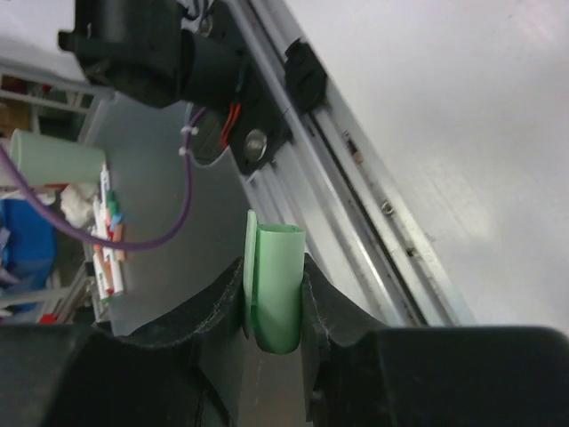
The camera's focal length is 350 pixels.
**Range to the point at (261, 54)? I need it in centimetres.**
I'd say 31.7 cm.

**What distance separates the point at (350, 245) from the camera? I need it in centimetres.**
I'd say 25.5 cm.

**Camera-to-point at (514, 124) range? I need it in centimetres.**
About 18.2 cm from the camera.

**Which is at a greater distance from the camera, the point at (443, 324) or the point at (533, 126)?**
The point at (443, 324) is farther.

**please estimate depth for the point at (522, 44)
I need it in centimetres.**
I'd say 18.1 cm.

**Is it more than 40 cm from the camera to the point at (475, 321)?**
No.

